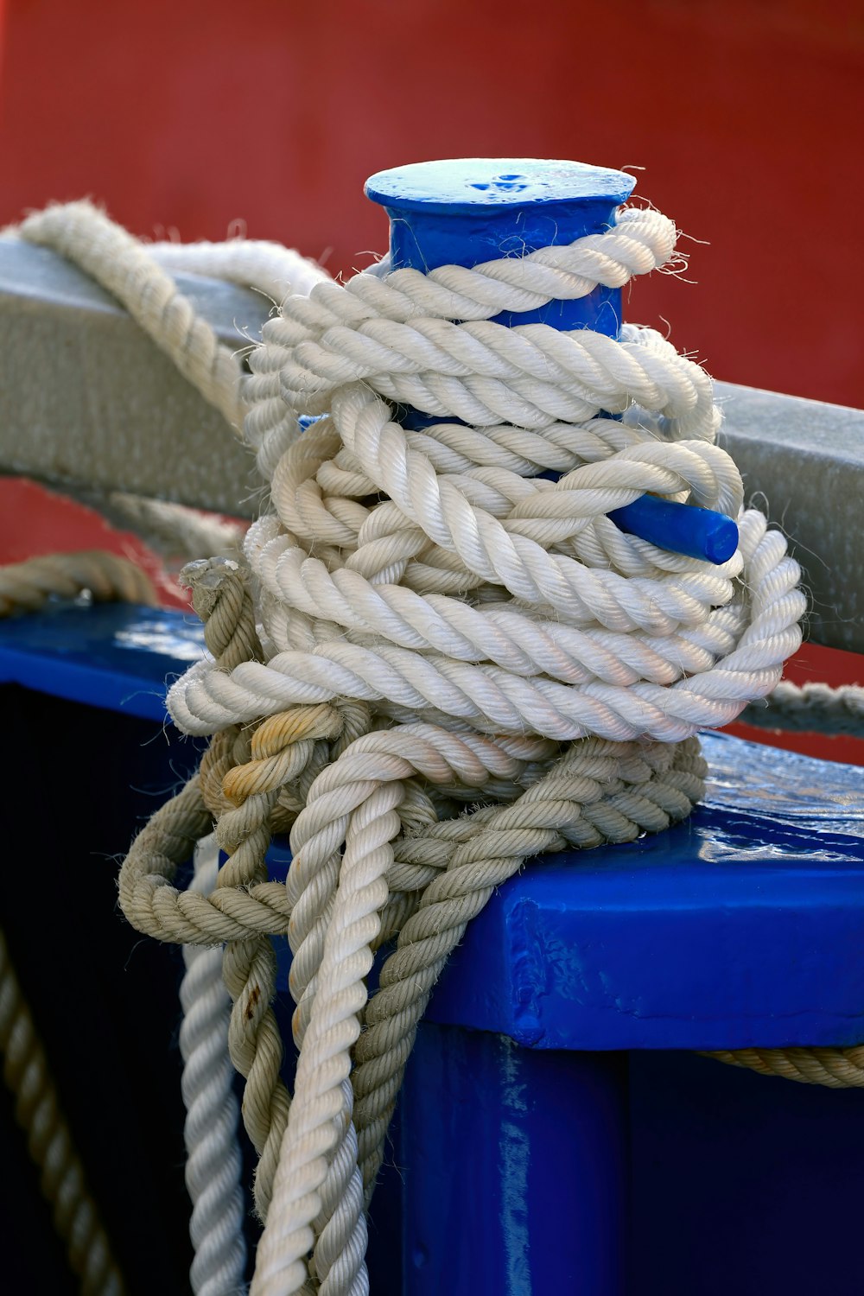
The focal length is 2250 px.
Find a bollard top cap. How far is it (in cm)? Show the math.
Pixel: (493, 184)
Edge pixels: (365, 187), (633, 181)
Apparent span = √((633 - 365)² + (187 - 181)²) = 268 px
Actual span ≈ 14.0 cm
Distance from the camera = focal length × actual span / apparent span = 2250 × 14.0 / 268 = 117.5 cm
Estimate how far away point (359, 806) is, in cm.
114.0
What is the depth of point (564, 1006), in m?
1.116
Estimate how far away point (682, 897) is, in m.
1.127
